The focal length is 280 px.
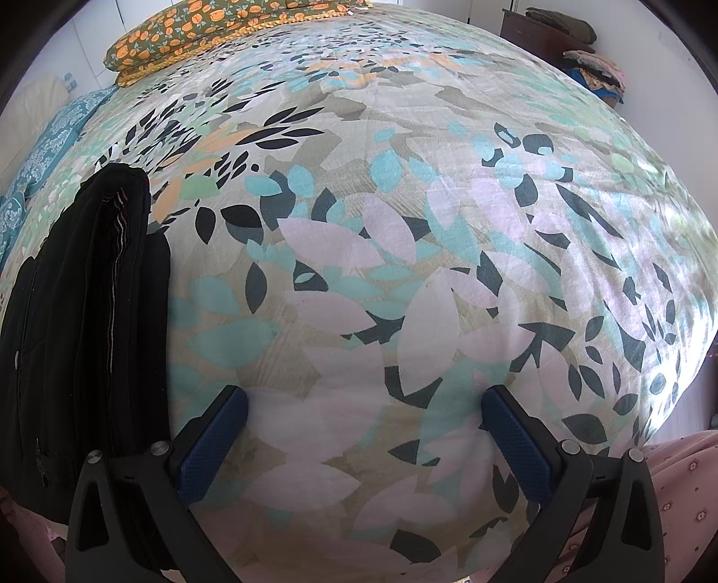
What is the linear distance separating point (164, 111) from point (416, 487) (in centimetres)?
54.2

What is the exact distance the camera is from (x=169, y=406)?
0.331 ft

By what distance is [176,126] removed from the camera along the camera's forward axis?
0.235 metres

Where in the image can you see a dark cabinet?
(533, 32)

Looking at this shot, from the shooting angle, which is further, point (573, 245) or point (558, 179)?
point (558, 179)

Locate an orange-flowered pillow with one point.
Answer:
[188, 27]

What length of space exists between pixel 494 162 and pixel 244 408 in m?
0.207

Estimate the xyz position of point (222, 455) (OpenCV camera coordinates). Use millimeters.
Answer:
(-49, 51, 77)

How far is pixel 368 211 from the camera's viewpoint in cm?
13.9

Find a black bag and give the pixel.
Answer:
(85, 323)

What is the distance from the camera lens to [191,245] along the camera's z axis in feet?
0.461

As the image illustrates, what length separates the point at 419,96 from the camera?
208 millimetres

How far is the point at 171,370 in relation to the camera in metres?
0.109

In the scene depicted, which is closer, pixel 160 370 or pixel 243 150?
pixel 160 370

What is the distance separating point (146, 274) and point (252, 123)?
177 millimetres

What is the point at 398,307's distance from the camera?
11.5 centimetres

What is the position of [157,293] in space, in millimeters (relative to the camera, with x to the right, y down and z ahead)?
(-113, -8, 121)

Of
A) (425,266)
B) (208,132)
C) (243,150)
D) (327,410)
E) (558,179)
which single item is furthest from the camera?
(208,132)

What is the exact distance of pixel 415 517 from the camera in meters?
0.080

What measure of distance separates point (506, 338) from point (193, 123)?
0.371 meters
